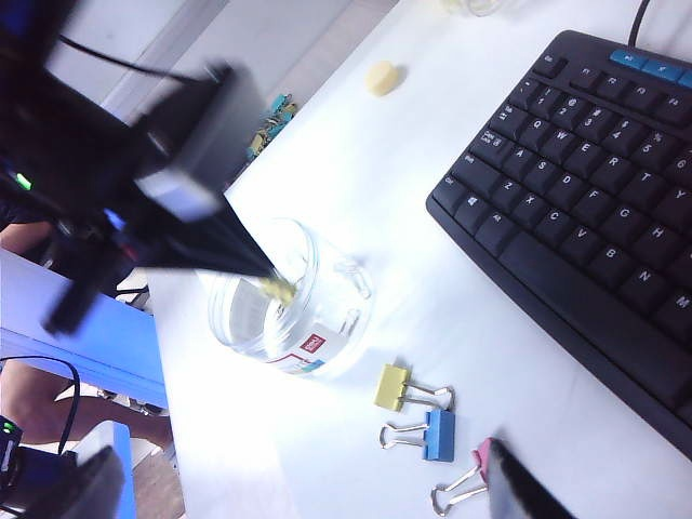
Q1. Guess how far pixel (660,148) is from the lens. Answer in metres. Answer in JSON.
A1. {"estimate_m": 0.239}

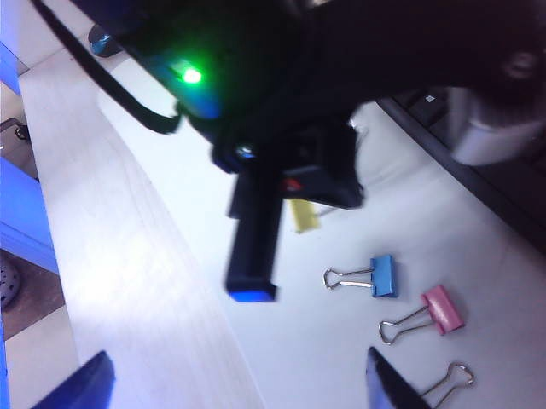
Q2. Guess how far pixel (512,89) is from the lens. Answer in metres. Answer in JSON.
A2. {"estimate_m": 0.107}

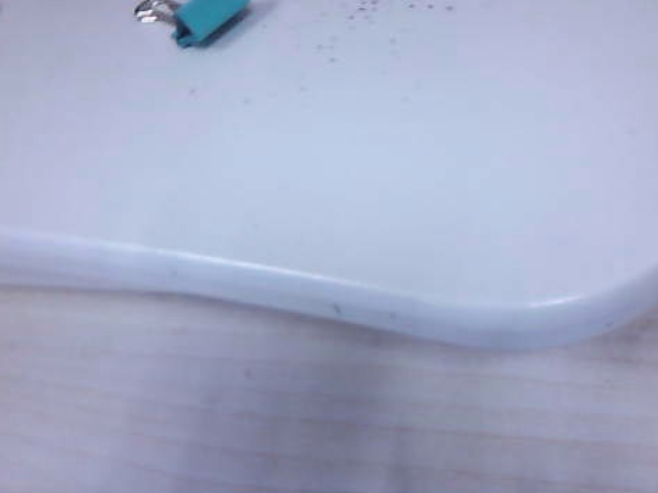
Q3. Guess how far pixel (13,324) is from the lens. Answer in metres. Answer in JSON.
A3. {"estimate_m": 0.239}

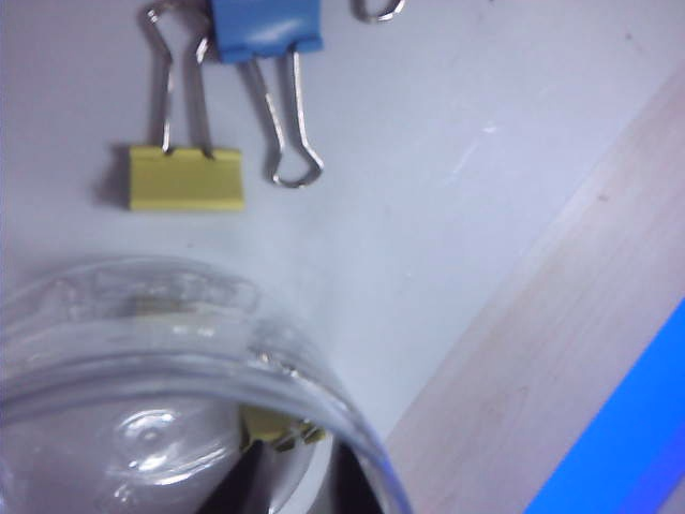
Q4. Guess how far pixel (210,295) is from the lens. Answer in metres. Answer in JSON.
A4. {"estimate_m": 0.130}

